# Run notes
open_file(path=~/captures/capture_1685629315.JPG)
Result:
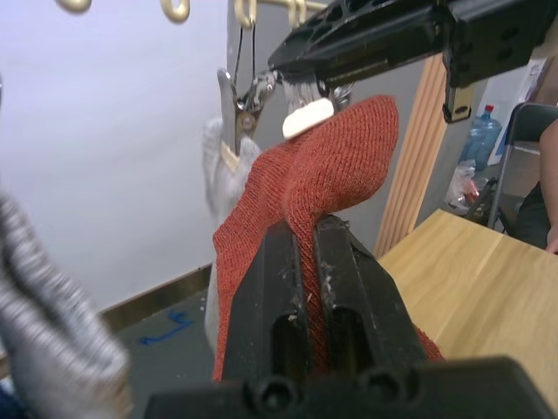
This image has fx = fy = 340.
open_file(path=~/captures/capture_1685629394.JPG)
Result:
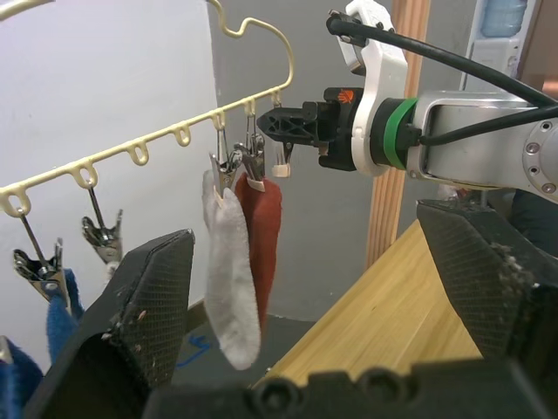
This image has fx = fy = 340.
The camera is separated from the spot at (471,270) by 77 mm.
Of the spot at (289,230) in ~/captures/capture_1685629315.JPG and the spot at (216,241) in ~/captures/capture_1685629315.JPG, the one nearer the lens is the spot at (289,230) in ~/captures/capture_1685629315.JPG.
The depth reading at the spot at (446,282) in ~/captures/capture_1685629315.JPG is 400 mm.
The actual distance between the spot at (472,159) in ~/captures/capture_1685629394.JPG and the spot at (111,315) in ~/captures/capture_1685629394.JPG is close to 193 mm.
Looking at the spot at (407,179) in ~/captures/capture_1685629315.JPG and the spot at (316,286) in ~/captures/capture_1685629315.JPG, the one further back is the spot at (407,179) in ~/captures/capture_1685629315.JPG.
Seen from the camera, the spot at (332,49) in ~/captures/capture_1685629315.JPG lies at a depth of 124 mm.
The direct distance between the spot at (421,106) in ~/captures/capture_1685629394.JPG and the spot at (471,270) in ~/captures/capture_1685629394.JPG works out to 147 mm.
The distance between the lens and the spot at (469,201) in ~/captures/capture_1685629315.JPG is 1271 mm.
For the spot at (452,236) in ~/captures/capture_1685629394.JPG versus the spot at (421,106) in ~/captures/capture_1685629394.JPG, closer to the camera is the spot at (452,236) in ~/captures/capture_1685629394.JPG.
